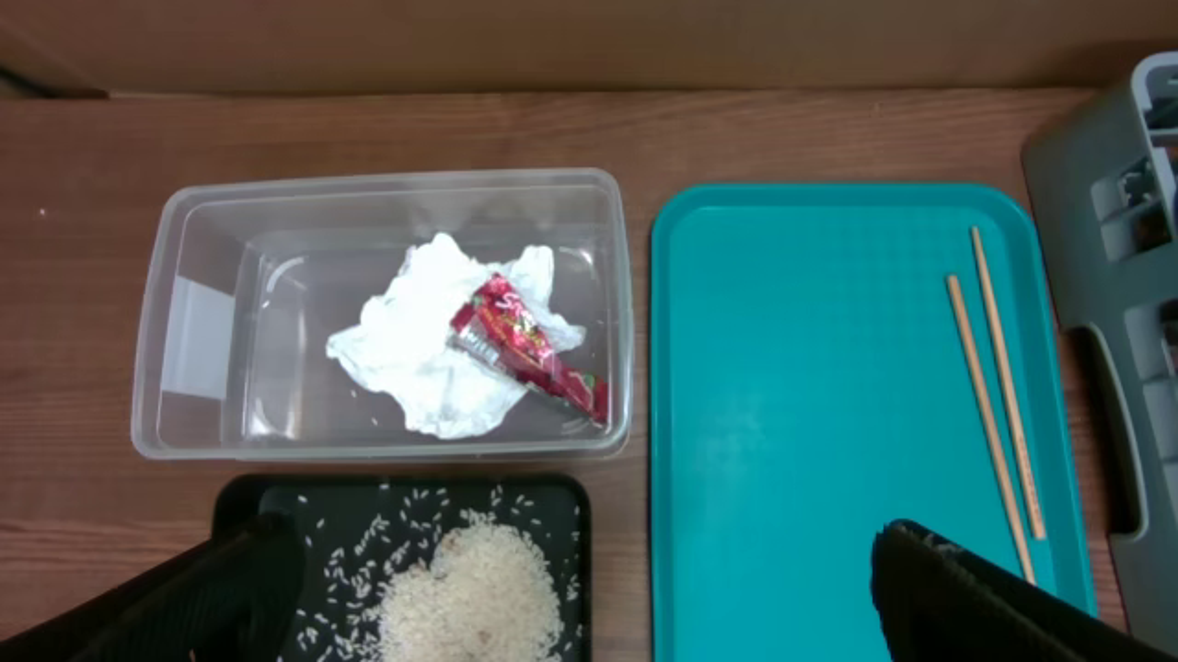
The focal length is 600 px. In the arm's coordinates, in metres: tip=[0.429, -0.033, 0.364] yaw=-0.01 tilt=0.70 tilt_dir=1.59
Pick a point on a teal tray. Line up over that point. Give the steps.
Teal tray: pixel (819, 438)
Where the gripper would land: (596, 493)
Offset right in the image: about 0.170 m
Offset up in the image: about 0.043 m
Image right, in the arm's axes = (cos(yaw), sin(yaw)) = (cos(-0.01), sin(-0.01)) = (1.000, -0.010)
Image up, in the arm's axes = (-sin(yaw), cos(yaw)) = (0.010, 1.000)
Move = offset right * image right + offset up * image up = 0.170 * (1.000, -0.010) + 0.043 * (0.010, 1.000) = (0.170, 0.041) m
Target = tip + move = (0.429, -0.033) + (0.170, 0.041) = (0.599, 0.008) m
Distance to move = sqrt(0.170^2 + 0.041^2) = 0.175 m
Lined up to begin with (within 0.02 m)? 0.175 >= 0.02, so no
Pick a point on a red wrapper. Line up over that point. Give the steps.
Red wrapper: pixel (501, 337)
Where the gripper would land: (596, 493)
Offset right in the image: about -0.069 m
Offset up in the image: about 0.108 m
Image right, in the arm's axes = (cos(yaw), sin(yaw)) = (cos(-0.01), sin(-0.01)) = (1.000, -0.010)
Image up, in the arm's axes = (-sin(yaw), cos(yaw)) = (0.010, 1.000)
Move = offset right * image right + offset up * image up = -0.069 * (1.000, -0.010) + 0.108 * (0.010, 1.000) = (-0.068, 0.109) m
Target = tip + move = (0.429, -0.033) + (-0.068, 0.109) = (0.361, 0.076) m
Distance to move = sqrt((-0.068)^2 + 0.109^2) = 0.128 m
Lined up to begin with (within 0.02 m)? 0.128 >= 0.02, so no
